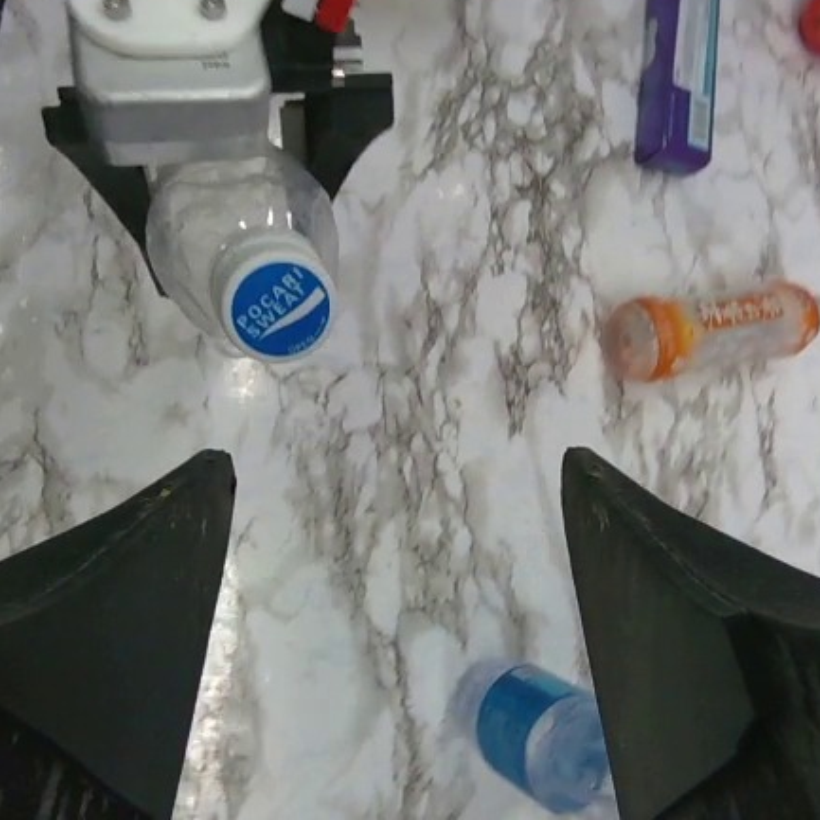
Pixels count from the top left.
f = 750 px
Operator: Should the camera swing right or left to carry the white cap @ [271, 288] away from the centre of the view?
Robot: right
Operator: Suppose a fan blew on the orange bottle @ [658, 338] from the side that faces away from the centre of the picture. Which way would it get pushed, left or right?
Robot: left
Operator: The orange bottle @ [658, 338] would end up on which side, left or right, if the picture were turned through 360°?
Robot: right
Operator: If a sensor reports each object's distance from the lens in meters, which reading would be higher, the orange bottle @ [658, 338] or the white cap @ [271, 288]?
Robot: the orange bottle
